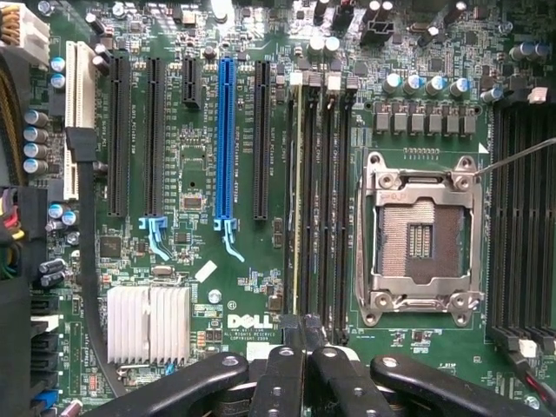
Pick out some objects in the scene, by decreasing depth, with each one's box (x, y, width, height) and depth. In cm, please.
green computer motherboard: [41, 0, 515, 410], 20.1 cm
black PCIe slot: [317, 103, 18, 226], 20.0 cm
black PCIe slot: [299, 87, 20, 228], 20.0 cm
black PCIe slot: [333, 94, 20, 251], 19.6 cm
black PCIe slot: [253, 61, 18, 160], 19.5 cm
silver heatsink: [108, 287, 82, 76], 19.2 cm
black RAM slot: [182, 56, 20, 53], 19.1 cm
black PCIe slot: [108, 56, 22, 161], 19.0 cm
black PCIe slot: [143, 58, 22, 157], 19.0 cm
blue PCIe slot: [214, 58, 30, 203], 18.7 cm
white PCI slot: [63, 42, 33, 158], 18.3 cm
white power connector: [0, 2, 50, 65], 18.2 cm
black flat cable: [66, 127, 61, 270], 17.7 cm

